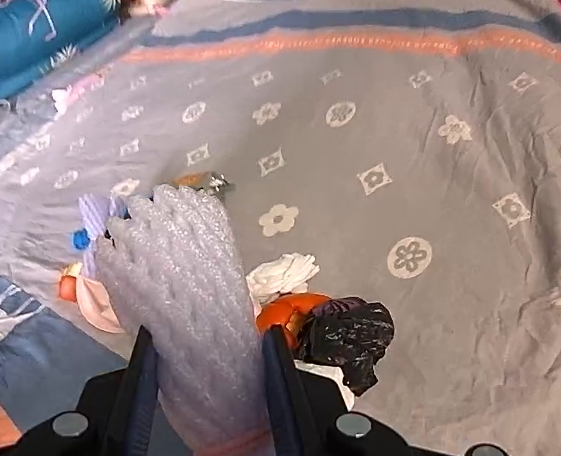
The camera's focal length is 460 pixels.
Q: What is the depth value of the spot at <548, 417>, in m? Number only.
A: 0.26
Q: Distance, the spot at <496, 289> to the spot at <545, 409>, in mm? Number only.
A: 117
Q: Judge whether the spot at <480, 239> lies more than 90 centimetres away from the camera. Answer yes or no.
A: no
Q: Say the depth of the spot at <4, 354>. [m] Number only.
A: 0.44
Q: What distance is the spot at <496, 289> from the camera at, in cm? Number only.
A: 36
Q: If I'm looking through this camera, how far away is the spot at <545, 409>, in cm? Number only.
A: 27
